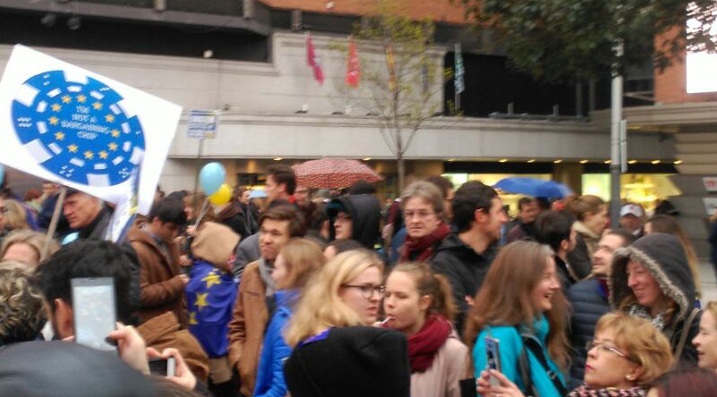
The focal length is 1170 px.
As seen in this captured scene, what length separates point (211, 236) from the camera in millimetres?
8537

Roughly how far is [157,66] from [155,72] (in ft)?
0.67

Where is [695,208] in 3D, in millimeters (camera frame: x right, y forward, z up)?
(11614, 40826, -372)

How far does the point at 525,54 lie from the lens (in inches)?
937

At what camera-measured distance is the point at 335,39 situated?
36485mm

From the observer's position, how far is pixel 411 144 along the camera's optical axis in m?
37.1

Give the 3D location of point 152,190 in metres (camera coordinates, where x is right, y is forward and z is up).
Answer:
(-1.13, 6.42, 0.04)

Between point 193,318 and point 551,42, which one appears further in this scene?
point 551,42

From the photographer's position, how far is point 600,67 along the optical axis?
78.6ft

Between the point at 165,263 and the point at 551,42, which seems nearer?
the point at 165,263

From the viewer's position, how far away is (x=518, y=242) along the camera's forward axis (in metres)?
5.74

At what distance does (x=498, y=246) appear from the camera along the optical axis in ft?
26.5

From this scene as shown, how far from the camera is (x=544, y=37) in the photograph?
76.1 ft

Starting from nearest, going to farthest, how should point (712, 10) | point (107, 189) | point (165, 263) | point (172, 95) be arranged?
point (107, 189), point (165, 263), point (712, 10), point (172, 95)

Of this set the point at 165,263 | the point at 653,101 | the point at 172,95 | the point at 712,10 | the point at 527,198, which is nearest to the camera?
the point at 165,263

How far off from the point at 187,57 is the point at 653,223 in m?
26.1

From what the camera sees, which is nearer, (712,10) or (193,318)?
(193,318)

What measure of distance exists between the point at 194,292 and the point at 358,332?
18.1ft

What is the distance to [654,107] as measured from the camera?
4026 centimetres

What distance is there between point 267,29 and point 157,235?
1073 inches

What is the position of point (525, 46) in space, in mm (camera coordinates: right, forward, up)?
(3286, 23529, 2979)

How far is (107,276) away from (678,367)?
1.91 meters

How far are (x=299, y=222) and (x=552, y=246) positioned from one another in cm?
212
